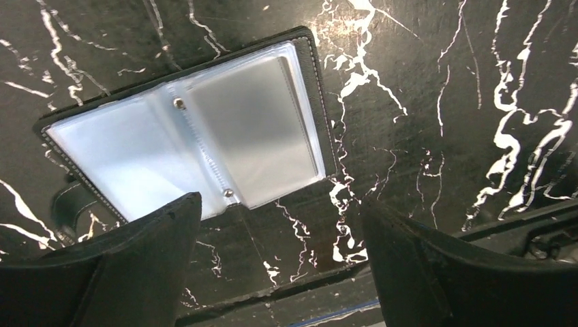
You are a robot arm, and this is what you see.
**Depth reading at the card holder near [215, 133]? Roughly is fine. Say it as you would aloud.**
seventeen centimetres

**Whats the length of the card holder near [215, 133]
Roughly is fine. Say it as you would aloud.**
fifteen centimetres

